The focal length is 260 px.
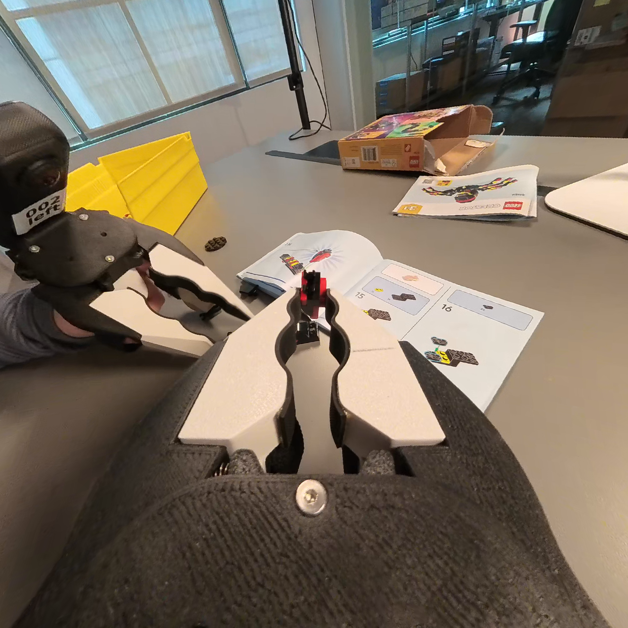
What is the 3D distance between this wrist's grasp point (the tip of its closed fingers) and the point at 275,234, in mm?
237

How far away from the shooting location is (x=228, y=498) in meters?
0.050

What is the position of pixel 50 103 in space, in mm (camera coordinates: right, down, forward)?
(-1931, -1540, 1931)

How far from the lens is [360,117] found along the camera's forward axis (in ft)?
10.151

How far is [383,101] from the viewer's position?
3.165 meters

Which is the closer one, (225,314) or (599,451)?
(599,451)

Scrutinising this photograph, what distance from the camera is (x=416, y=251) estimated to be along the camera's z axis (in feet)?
0.878

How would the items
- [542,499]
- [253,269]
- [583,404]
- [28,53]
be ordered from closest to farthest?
[542,499] → [583,404] → [253,269] → [28,53]

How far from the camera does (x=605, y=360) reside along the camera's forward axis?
157 millimetres

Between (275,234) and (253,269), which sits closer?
(253,269)

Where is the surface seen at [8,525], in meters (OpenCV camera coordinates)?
(-0.194, 0.135, 0.168)

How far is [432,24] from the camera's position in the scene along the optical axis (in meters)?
3.090

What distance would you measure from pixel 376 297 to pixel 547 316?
0.392ft

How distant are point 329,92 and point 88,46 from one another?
221.2 cm

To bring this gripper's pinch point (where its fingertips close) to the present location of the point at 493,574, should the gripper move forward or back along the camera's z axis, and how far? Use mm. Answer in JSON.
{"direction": "back", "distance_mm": 112}

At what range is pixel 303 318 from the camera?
22.9cm

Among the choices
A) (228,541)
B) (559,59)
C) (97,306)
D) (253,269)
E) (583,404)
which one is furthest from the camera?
(559,59)

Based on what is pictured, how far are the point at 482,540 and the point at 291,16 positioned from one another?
390.6 centimetres

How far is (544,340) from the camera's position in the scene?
173 mm

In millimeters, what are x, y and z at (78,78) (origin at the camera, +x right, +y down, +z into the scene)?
(-1752, -1752, 1958)

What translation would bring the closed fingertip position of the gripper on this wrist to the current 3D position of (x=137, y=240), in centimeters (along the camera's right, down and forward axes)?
(-14.2, -4.6, 6.0)

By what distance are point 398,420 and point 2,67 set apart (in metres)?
3.148

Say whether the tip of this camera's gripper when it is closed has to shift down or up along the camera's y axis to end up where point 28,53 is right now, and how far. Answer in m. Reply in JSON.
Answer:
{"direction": "up", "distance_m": 1.747}

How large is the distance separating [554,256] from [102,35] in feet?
10.413

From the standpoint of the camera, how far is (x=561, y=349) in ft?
0.548

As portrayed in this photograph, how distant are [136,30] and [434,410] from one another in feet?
10.737

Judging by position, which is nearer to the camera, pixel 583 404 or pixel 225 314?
pixel 583 404
